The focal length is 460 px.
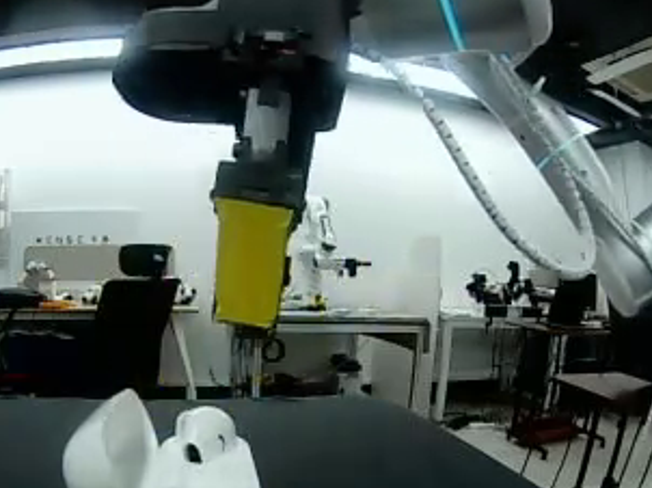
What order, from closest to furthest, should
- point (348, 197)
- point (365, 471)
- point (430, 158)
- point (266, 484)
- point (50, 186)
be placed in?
point (266, 484) < point (365, 471) < point (50, 186) < point (348, 197) < point (430, 158)

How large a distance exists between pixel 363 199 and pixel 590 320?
1.938 metres

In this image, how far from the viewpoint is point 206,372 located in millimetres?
2897

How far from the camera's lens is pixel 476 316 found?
9.517 ft

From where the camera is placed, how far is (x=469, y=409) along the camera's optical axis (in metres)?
3.293

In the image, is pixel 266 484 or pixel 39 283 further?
pixel 39 283

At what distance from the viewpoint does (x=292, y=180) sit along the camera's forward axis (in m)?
0.178

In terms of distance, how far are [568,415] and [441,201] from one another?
187.0cm

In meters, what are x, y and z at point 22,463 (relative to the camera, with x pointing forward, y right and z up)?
(0.334, -0.291, -0.210)

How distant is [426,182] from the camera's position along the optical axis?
356.7 cm

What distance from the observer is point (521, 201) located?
386.1 centimetres

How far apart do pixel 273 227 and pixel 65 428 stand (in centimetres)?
45.9

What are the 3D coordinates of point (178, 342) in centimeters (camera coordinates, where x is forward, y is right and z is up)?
(269.8, -92.1, -61.0)

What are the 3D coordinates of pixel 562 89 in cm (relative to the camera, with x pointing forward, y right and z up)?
(362.7, 222.2, 147.3)

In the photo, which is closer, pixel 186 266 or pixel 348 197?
pixel 186 266

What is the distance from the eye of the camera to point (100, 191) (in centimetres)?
282.9

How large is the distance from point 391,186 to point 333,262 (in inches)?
39.90

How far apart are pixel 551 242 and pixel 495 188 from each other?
781 mm

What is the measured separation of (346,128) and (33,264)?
2.445m

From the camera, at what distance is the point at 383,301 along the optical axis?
3.236m

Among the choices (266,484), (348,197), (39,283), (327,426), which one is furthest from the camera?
(348,197)

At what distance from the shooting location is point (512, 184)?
385.6 cm

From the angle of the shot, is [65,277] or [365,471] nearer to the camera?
[365,471]
